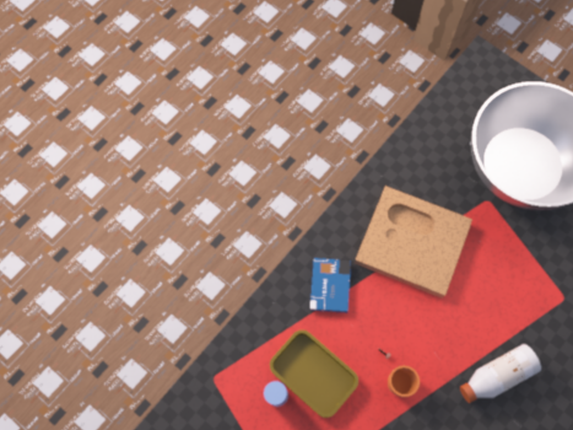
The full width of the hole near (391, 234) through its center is 0.02 m.
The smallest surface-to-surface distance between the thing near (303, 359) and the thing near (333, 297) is 0.04 m.
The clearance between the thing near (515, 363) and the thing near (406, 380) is 0.07 m.
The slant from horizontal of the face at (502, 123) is 50°.
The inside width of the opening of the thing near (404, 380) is 0.04 m.
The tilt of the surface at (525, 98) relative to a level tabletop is 69°.
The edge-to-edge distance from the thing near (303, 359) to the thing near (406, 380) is 0.05 m.
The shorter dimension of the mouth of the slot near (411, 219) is 0.04 m.
